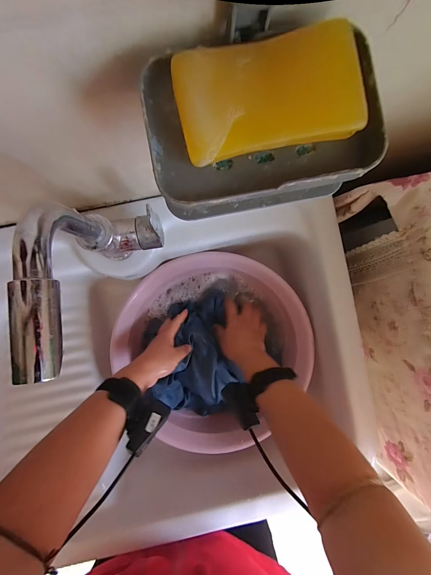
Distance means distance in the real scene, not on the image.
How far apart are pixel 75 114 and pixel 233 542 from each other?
0.65 meters

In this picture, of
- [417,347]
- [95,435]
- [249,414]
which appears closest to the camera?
[95,435]

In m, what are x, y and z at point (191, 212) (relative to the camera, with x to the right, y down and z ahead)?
(-0.017, -0.055, 0.200)

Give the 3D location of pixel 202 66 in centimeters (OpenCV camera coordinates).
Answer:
(-0.7, -12.0, 15.0)

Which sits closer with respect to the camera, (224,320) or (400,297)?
(400,297)

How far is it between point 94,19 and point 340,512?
42.1cm

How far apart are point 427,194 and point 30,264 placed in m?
0.40

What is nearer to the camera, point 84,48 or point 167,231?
point 84,48

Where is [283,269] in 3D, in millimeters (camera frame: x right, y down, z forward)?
(135, -35, 546)

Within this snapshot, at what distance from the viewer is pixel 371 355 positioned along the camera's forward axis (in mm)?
466

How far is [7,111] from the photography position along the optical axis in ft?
0.63

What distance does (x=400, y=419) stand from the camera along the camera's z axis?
42.5cm

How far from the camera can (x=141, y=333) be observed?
539 millimetres

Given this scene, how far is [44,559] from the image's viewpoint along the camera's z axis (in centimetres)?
24.6

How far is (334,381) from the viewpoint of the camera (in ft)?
1.47

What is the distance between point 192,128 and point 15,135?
0.550ft

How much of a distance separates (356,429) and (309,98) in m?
0.45

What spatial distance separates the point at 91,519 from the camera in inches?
17.30

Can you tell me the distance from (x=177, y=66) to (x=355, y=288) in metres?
0.43

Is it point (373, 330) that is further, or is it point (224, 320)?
point (224, 320)

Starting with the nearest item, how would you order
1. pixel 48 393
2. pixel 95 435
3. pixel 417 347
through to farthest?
pixel 95 435 → pixel 417 347 → pixel 48 393

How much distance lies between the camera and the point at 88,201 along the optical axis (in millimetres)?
381

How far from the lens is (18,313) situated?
0.17m
